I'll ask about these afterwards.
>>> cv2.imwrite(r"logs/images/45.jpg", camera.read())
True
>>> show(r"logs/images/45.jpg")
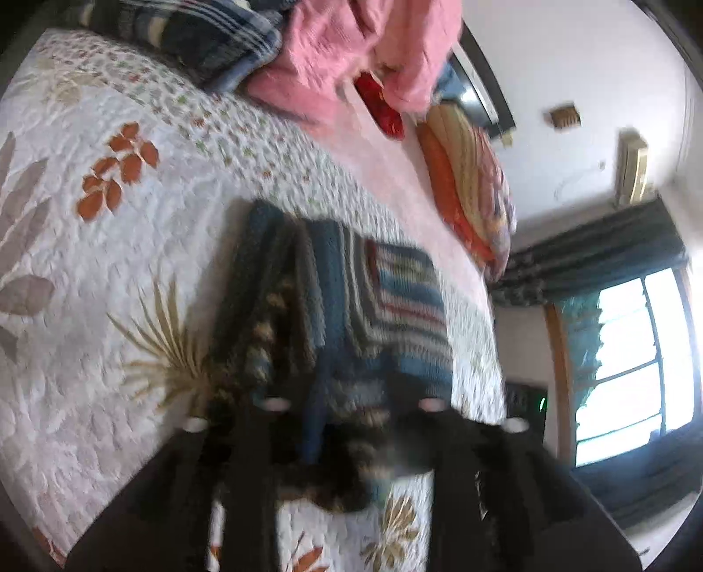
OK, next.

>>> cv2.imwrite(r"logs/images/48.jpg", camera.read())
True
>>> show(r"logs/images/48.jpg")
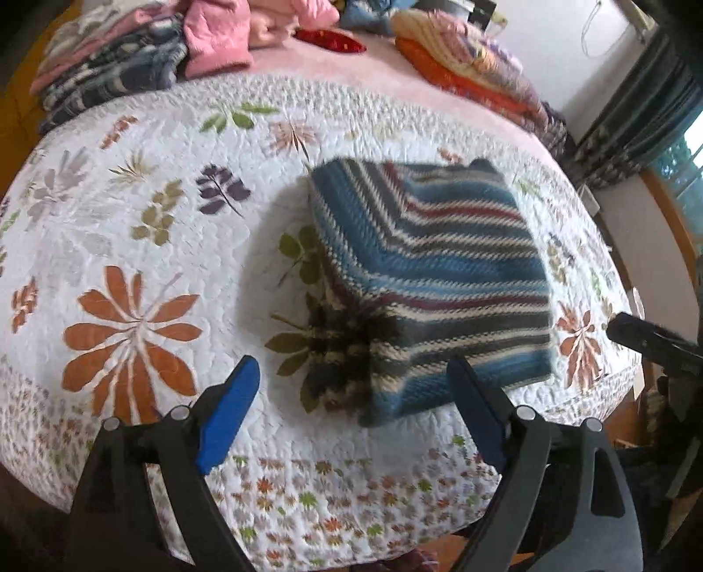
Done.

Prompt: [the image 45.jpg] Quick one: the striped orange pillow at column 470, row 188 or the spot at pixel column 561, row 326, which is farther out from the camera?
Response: The spot at pixel column 561, row 326

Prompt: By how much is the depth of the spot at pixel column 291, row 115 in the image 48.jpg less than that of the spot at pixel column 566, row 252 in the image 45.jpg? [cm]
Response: 180.7 centimetres

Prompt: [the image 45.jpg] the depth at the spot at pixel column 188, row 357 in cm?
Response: Roughly 15.9 centimetres

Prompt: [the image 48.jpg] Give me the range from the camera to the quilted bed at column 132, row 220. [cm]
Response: Roughly 22.1 centimetres

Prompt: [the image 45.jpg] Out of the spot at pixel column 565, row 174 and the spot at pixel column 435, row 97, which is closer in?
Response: The spot at pixel column 435, row 97

